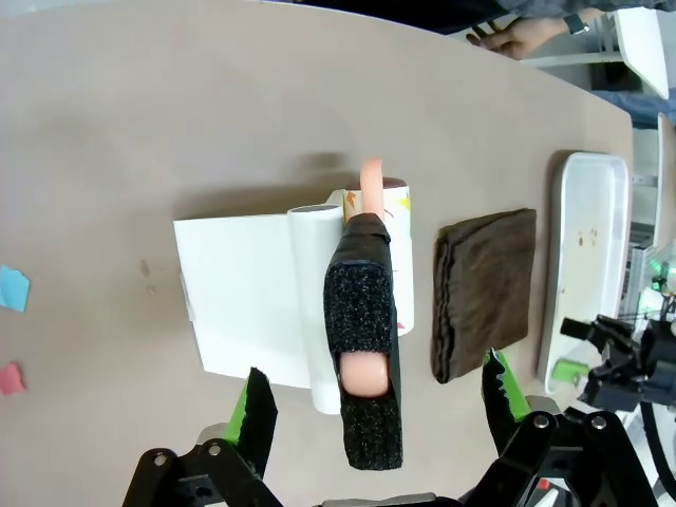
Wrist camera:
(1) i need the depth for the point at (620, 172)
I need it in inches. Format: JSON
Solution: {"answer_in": 22.1}
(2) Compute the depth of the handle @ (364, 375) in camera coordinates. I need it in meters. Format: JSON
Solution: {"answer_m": 0.119}
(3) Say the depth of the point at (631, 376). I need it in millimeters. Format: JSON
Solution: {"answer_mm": 294}
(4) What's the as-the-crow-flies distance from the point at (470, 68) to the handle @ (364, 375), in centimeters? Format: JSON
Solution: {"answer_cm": 33.1}
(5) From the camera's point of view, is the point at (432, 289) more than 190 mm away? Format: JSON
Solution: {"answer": true}
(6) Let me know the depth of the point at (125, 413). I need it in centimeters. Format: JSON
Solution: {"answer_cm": 21.9}
